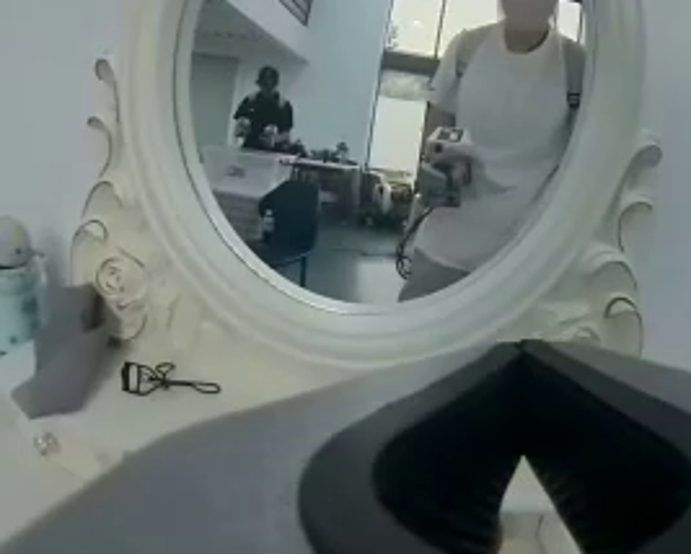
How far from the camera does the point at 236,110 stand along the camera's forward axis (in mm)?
422

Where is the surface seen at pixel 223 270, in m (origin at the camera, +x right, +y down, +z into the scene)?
(-0.125, -0.004, 0.435)

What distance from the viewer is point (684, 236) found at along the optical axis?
0.343 metres

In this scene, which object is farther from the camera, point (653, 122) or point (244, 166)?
point (244, 166)

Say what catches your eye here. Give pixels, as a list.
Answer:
- oval mirror (407, 71)

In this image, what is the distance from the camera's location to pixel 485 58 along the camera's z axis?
34.9 cm

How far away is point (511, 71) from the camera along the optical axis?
345mm

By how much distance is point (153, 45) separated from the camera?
15.05 inches

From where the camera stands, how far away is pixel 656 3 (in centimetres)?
25.5

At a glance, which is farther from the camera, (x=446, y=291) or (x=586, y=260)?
(x=446, y=291)

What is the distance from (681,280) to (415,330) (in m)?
0.329

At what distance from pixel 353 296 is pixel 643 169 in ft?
1.130

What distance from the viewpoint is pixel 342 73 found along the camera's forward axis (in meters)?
0.390

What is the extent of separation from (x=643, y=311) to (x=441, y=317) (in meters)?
0.226

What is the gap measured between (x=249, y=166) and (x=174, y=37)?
165 mm

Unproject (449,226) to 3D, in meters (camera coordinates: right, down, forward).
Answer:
(0.108, -0.052, 0.414)

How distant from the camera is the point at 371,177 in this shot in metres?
0.419

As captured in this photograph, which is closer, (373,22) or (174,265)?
(373,22)
